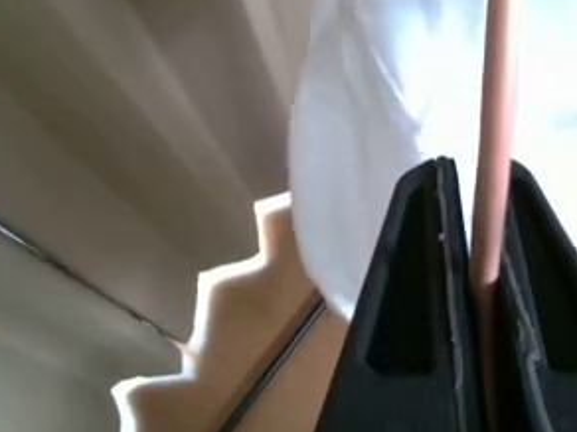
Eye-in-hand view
A string stretched from the point at column 16, row 225 to the point at column 172, row 365 would measure fifty-two centimetres.
The point at column 123, row 316 is at a depth of one hundred four centimetres.
By my estimate, the point at column 200, row 52 is ninety-three centimetres from the camera.
Taking depth into account, the point at column 123, row 316 and the point at column 214, row 210 are twenty-two centimetres apart.
Depth-wise, of the point at column 275, row 425 and the point at column 16, row 225, the nearer is the point at column 16, row 225.
The 3D distance between the point at column 145, row 223 and the point at column 200, row 52 comes to twenty-nine centimetres.
Seen from the camera, the point at column 172, row 365 lies at a depth of one hundred twenty-three centimetres.
From the viewpoint of this photo, the point at column 145, row 223 is one hundred seven centimetres away.
